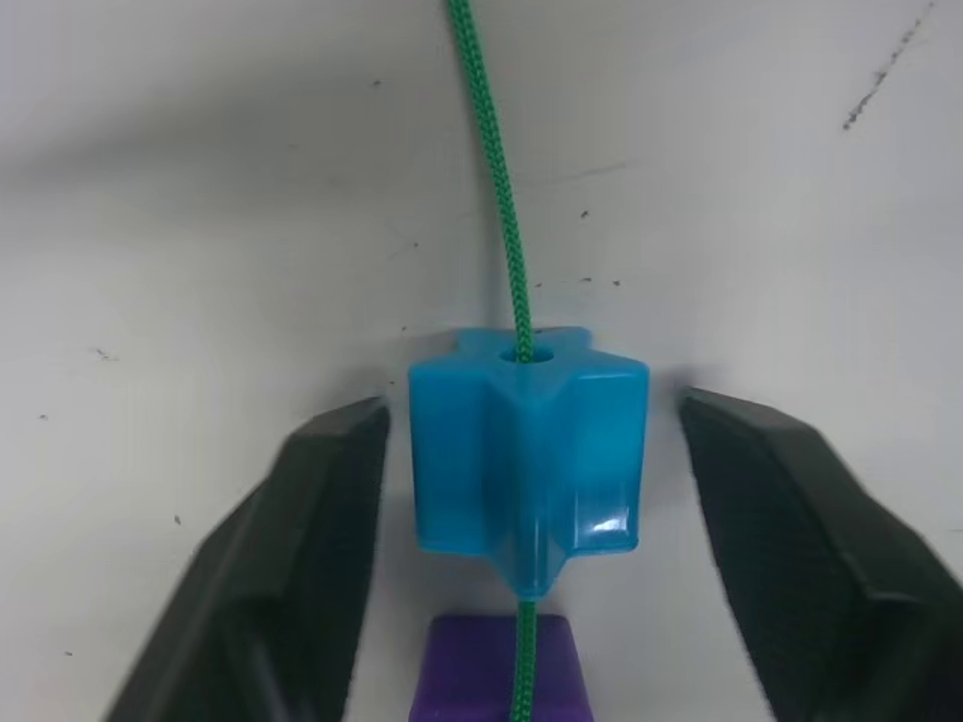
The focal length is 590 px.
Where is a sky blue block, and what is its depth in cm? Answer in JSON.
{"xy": [527, 450], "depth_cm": 7.5}
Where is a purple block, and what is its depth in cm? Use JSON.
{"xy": [470, 653], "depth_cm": 10.3}
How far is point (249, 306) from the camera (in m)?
0.099
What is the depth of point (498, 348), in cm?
8.8
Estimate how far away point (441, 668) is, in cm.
10.1
